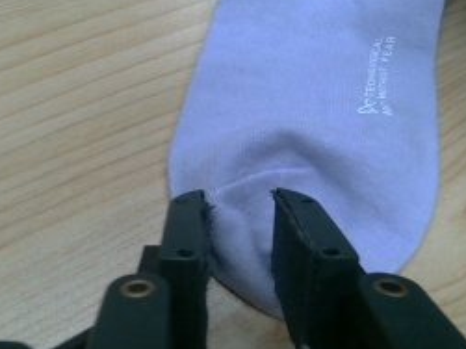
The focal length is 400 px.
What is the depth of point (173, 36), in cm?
15.1
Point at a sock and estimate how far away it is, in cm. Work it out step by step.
Location: (309, 121)
Endpoints: (174, 139), (437, 152)
Span in the image = √((437 − 174)² + (152 − 139)²) = 263 px
Real span ≈ 7.9 cm
Distance from the camera = focal length × real span ÷ span in the image = 400 × 7.9 ÷ 263 = 12.0 cm
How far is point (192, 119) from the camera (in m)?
0.119
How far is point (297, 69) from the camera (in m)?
0.130
